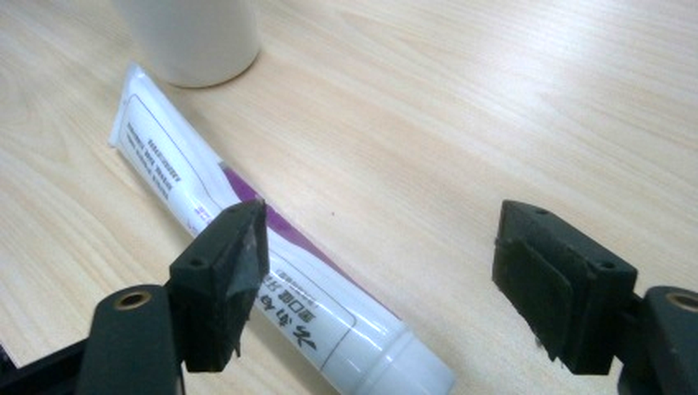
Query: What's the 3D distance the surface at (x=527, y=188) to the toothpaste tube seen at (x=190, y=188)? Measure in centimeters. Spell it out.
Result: Fifteen centimetres.
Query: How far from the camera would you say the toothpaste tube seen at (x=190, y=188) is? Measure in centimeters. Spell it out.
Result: Fourteen centimetres.
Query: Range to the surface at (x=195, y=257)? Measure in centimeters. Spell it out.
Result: Seven centimetres.
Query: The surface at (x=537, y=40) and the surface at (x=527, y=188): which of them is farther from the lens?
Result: The surface at (x=537, y=40).
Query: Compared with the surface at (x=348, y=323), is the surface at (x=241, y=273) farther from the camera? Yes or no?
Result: No.
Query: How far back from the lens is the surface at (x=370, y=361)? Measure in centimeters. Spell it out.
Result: Ten centimetres.
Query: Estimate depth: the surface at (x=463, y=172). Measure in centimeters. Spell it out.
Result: Seventeen centimetres.
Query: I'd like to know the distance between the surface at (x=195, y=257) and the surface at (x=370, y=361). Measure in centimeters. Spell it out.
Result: Six centimetres.
